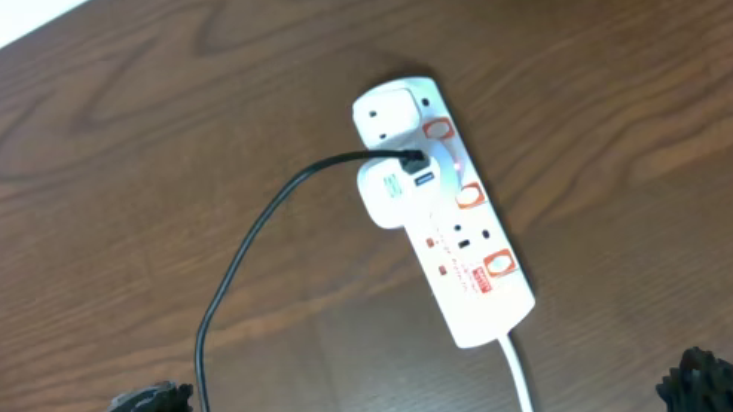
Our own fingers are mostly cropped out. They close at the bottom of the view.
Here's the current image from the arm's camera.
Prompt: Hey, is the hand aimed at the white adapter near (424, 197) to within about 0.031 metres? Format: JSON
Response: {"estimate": false}

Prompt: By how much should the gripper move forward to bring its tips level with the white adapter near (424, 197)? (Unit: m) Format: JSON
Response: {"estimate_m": 0.237}

